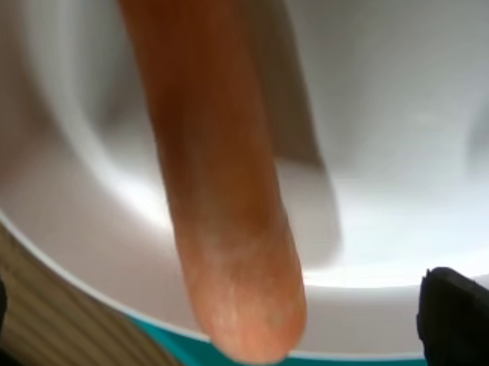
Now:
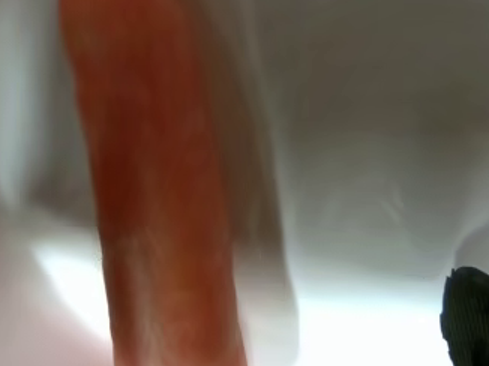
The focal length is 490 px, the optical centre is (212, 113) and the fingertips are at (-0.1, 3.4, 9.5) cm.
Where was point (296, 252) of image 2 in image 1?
[333, 157]
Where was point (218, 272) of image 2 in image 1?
[263, 181]
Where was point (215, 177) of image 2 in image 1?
[256, 82]
